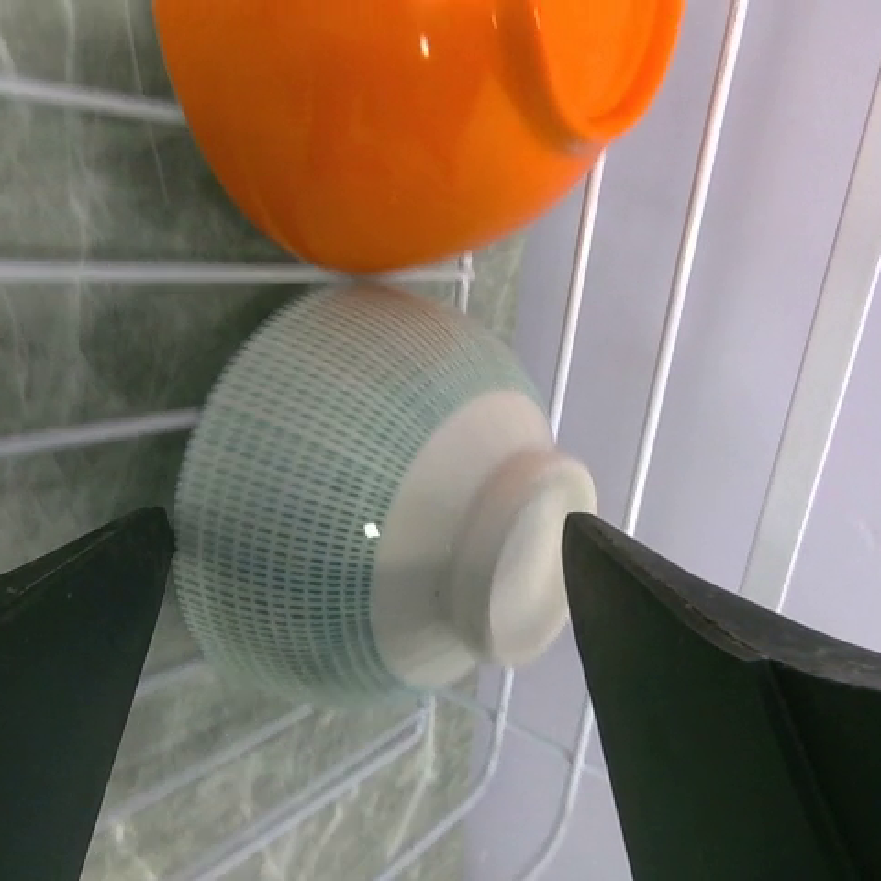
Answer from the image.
1. After a 8.7 cm push forward along its pointing axis, is the end effector still shy of the orange bowl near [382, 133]?
no
2. How far must the arm move sideways so the gripper is aligned with the orange bowl (cm)?
right by 0.4 cm
